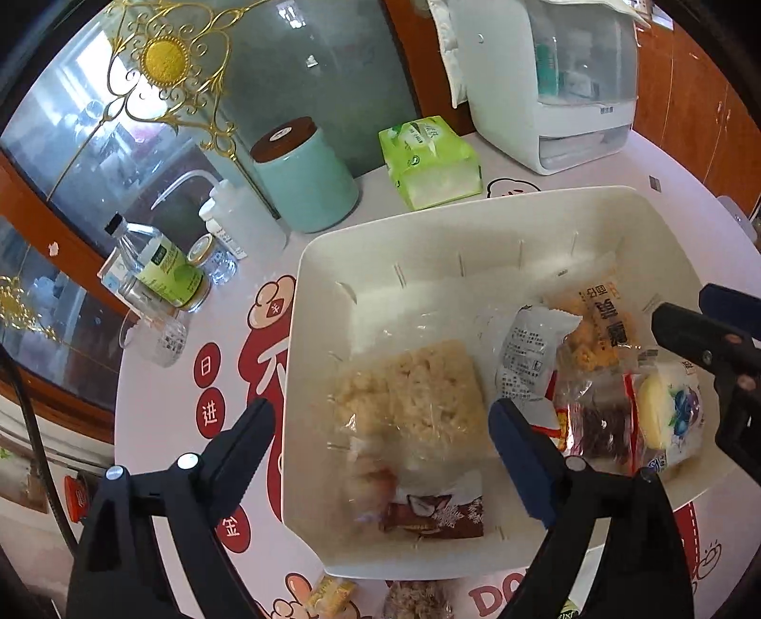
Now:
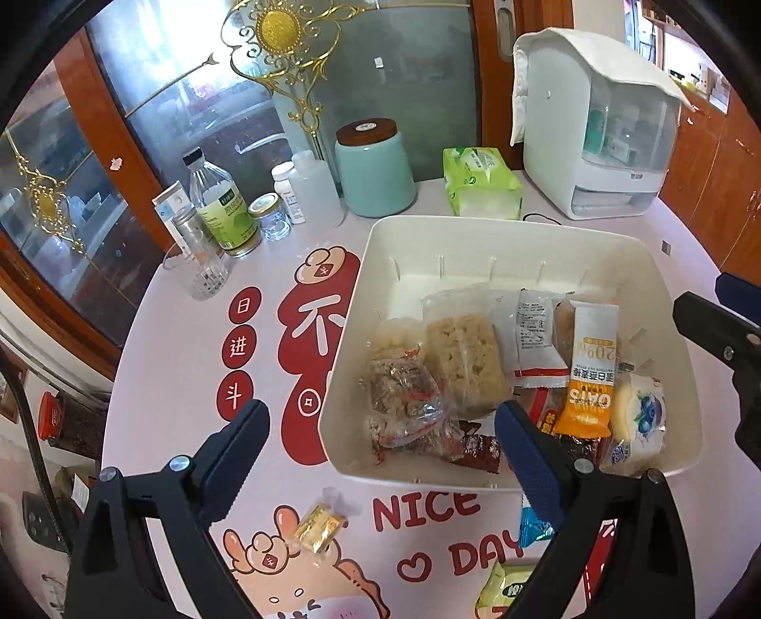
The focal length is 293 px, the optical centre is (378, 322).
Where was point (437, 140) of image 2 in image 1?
[370, 125]
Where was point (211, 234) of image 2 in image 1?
[159, 295]
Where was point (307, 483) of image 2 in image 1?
[306, 553]
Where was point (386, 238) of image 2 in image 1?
[324, 262]
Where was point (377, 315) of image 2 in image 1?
[334, 358]
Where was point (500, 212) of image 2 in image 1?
[458, 189]
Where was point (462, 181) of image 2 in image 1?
[405, 163]
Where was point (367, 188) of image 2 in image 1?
[300, 202]
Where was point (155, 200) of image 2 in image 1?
[99, 274]
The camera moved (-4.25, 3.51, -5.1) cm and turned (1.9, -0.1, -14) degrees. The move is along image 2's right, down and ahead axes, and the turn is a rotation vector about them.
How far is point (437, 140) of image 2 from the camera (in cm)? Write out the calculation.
Match in image 1: (370, 125)
Lens distortion: too large to triangulate
Depth ≈ 45.5 cm
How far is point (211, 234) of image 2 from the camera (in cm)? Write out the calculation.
Match in image 1: (159, 295)
Lens distortion: too large to triangulate
Depth ≈ 40.6 cm
